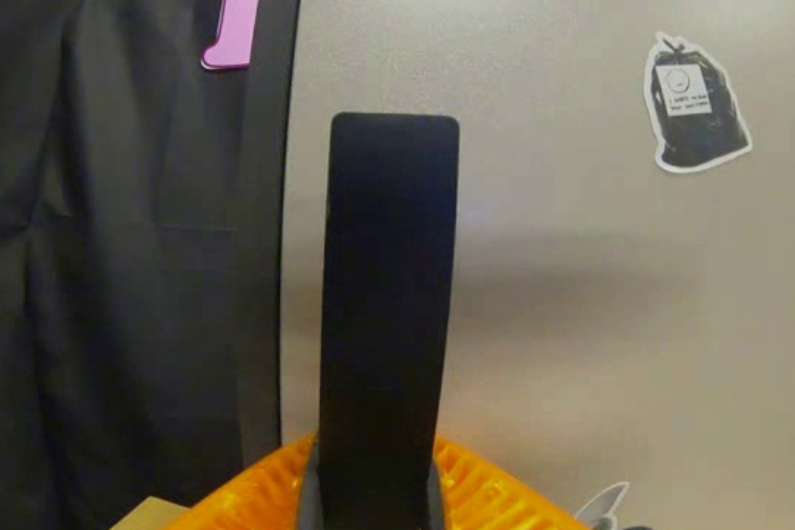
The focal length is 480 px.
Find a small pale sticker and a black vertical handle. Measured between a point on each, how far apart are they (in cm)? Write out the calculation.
Small pale sticker: at (682, 81), depth ≈ 13.7 cm
Black vertical handle: at (389, 147), depth ≈ 10.8 cm
Offset in the image plane ≈ 11.1 cm
Depth offset = 13.7 − 10.8 = 2.9 cm
Total distance = √(offset in the image plane² + depth offset²) = √(11.1² + 2.9²) = 11.5 cm
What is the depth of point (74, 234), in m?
0.850
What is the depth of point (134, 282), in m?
0.856
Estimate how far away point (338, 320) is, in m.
0.111
